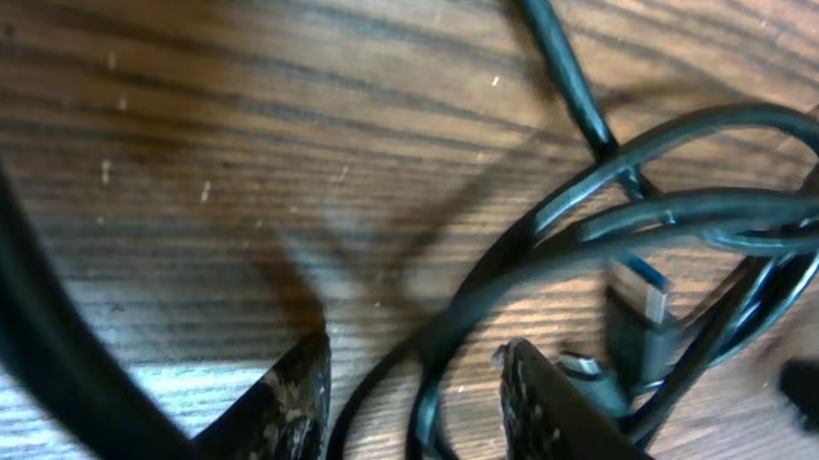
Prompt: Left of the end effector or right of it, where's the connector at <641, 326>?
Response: right

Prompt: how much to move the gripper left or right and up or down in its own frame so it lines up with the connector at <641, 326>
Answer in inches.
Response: right 2.3 / down 0.8

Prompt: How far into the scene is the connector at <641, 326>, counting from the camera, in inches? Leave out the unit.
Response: 5.2

